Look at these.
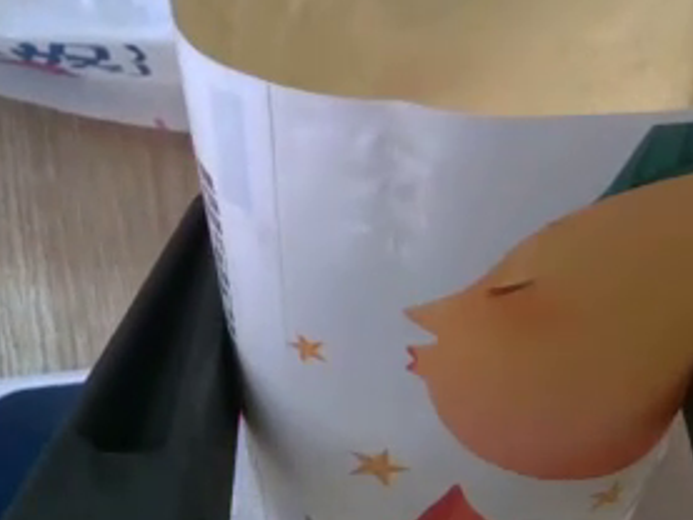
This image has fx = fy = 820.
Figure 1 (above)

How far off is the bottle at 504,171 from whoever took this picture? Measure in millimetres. 66
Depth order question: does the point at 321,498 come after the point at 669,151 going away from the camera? Yes
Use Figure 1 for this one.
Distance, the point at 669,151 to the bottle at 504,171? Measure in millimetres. 14
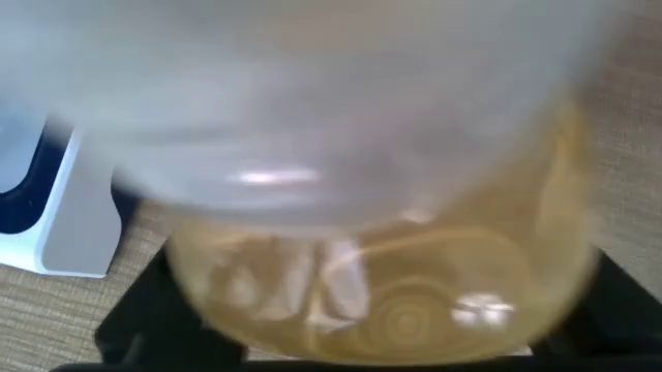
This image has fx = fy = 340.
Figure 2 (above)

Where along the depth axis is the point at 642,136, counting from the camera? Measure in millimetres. 212
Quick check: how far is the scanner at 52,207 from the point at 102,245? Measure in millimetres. 33
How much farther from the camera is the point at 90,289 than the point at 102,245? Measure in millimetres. 25
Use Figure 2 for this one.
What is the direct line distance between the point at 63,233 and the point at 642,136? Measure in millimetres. 313
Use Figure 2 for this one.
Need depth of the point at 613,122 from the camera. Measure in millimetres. 213
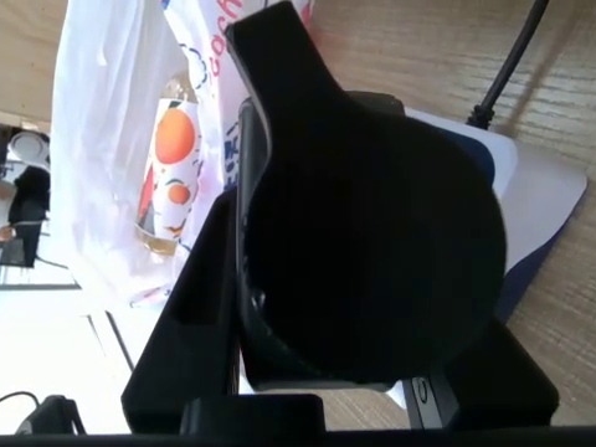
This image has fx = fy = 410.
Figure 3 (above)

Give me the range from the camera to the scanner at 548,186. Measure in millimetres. 134
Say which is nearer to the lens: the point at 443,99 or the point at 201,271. point at 201,271
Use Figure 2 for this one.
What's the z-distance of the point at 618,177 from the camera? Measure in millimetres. 204
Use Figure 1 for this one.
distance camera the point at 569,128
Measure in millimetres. 64
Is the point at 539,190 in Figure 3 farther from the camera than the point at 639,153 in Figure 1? Yes
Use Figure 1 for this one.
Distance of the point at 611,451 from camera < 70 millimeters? No
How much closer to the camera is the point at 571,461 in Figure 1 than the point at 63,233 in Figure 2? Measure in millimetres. 31
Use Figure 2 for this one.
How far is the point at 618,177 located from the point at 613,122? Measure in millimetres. 37
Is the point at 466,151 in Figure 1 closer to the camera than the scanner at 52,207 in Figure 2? Yes
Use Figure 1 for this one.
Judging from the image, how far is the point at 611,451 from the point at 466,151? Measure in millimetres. 47
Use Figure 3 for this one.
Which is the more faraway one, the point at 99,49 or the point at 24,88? point at 24,88
